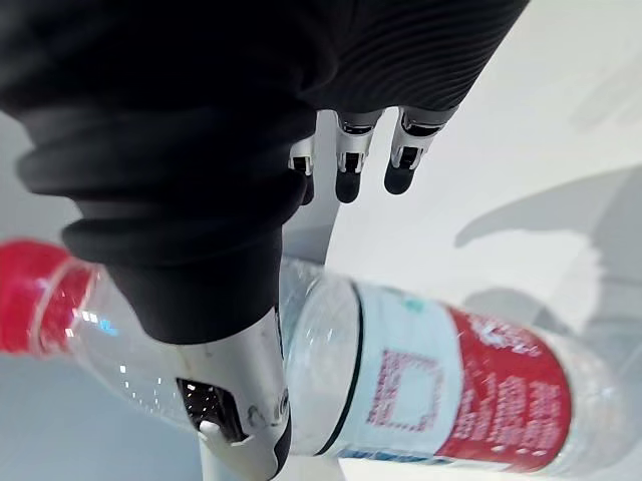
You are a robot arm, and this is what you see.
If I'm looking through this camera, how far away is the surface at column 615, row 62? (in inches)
5.2 inches

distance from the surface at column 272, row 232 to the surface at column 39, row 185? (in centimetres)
4.1 centimetres

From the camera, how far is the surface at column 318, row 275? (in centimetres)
9.8 centimetres

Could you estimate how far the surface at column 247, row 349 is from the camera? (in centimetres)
6.1 centimetres

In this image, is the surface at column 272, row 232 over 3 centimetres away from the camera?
yes

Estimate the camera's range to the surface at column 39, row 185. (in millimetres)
53 millimetres

